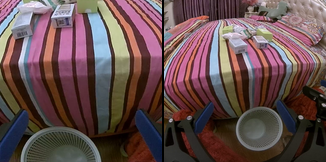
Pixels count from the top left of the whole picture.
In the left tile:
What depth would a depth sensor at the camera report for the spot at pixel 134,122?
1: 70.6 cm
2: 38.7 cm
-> 2: 38.7 cm
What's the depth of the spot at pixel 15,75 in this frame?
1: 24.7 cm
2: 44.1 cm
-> 1: 24.7 cm
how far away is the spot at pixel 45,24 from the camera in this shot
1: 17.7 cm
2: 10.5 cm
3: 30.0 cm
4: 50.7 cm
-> 3: 30.0 cm
